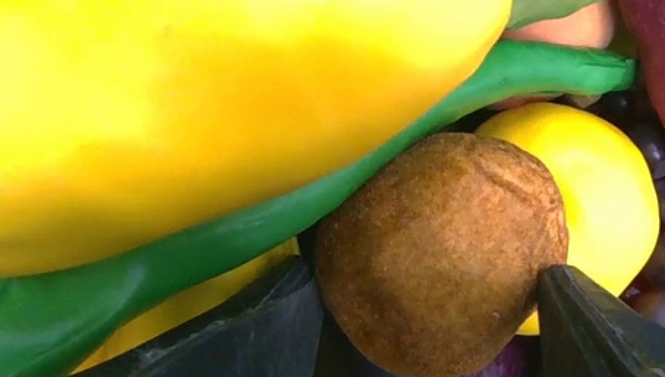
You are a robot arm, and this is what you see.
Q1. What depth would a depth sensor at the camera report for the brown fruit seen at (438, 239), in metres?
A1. 0.126 metres

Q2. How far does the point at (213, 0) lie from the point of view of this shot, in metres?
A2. 0.064 metres

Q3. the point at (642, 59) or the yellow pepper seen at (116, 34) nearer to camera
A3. The yellow pepper seen at (116, 34)

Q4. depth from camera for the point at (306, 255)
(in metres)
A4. 0.145 metres

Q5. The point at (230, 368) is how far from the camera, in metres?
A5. 0.087 metres

